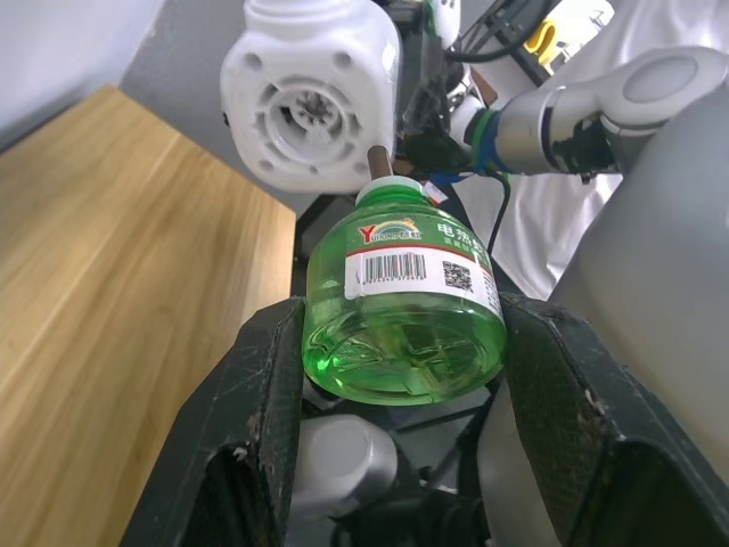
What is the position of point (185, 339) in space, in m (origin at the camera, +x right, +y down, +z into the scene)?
(-0.147, 0.053, 0.381)

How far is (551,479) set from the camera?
72 mm

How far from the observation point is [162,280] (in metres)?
0.401

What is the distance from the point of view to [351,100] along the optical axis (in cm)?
13.5

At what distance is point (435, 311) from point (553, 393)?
0.023 m

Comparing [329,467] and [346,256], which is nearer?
[346,256]

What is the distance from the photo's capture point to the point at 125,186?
444 millimetres

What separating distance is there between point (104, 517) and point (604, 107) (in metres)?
0.401

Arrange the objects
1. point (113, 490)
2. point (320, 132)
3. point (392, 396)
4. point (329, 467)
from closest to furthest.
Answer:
point (392, 396) < point (320, 132) < point (113, 490) < point (329, 467)

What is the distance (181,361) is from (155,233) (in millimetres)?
139

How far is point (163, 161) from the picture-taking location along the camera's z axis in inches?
20.34

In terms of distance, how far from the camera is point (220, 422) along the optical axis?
61mm

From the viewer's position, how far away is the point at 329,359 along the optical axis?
0.311 feet

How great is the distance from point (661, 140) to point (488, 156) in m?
0.136

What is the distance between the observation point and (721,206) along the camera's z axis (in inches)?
8.42

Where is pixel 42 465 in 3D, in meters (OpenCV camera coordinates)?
(-0.180, 0.108, 0.257)

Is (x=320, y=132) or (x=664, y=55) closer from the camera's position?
(x=320, y=132)

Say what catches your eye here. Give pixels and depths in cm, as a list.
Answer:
- bottle [404, 308]: 8.1 cm
